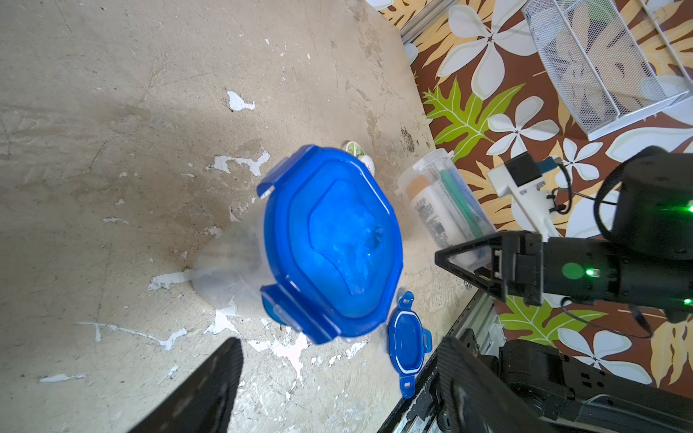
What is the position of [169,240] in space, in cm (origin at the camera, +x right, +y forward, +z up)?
(-13.6, 18.8, -1.9)

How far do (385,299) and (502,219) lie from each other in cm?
64.9

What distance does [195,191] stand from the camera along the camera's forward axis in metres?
0.21

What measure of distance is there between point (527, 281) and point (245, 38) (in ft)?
1.30

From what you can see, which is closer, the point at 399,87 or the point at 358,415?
the point at 358,415

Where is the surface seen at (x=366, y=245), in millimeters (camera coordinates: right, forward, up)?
(11, 121, -15)

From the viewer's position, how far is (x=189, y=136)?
0.715 feet

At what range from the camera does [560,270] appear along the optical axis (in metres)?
0.24

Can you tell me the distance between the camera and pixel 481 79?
0.64m

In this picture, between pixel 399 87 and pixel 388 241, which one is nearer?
pixel 388 241

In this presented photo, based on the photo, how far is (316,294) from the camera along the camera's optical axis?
0.09 meters

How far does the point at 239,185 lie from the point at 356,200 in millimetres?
160

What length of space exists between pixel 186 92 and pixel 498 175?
331mm

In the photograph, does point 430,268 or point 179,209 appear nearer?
point 179,209

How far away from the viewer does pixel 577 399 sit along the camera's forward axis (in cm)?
30.2

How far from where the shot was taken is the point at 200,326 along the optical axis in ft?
0.62

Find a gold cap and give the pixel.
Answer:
[417, 188]

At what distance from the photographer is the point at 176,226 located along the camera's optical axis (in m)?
0.19

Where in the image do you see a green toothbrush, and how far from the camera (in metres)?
(455, 198), 0.300 metres
